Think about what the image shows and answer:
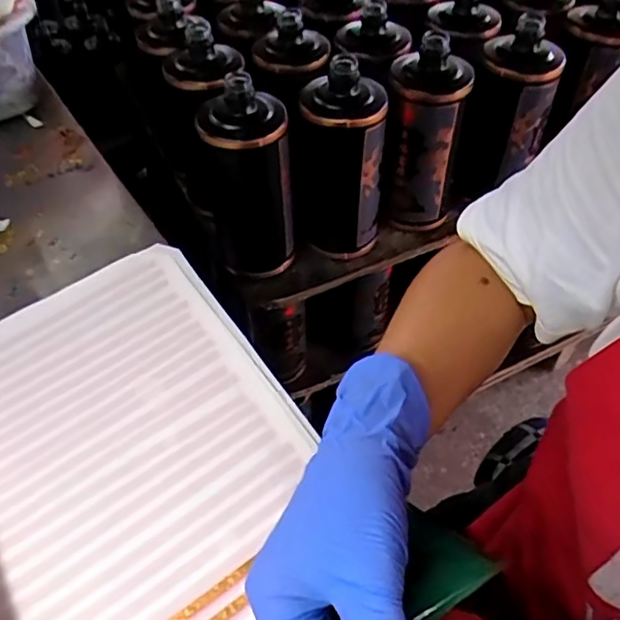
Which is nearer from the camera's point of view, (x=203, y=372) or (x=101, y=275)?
(x=203, y=372)

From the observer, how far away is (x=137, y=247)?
503 mm

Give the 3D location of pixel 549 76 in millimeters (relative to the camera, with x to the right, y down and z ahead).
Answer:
(232, -226, 567)

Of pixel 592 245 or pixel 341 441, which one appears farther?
pixel 592 245

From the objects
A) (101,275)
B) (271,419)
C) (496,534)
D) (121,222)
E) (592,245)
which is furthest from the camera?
(121,222)

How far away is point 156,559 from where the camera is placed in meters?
0.332

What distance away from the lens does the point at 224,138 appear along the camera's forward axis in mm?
493

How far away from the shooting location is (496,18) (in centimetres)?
62.5

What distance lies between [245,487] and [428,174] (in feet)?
1.233

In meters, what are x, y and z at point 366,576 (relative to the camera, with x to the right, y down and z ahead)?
(0.021, 0.098, 0.215)

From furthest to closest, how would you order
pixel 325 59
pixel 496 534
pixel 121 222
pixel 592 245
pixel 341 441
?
pixel 325 59 > pixel 121 222 > pixel 496 534 > pixel 592 245 > pixel 341 441

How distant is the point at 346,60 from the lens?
19.83 inches

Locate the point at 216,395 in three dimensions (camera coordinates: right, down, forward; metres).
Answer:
(-0.064, 0.058, 0.397)

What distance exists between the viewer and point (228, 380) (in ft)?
1.323

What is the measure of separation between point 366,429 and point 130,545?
17.4 centimetres

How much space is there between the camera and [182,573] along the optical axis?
0.327 m

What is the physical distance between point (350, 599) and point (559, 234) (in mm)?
211

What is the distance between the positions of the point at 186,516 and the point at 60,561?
0.244ft

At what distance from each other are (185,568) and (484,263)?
0.251 meters

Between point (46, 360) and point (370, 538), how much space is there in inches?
11.93

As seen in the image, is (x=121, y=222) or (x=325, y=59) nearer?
(x=121, y=222)

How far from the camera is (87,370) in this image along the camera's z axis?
16.50 inches

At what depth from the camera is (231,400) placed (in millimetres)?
392
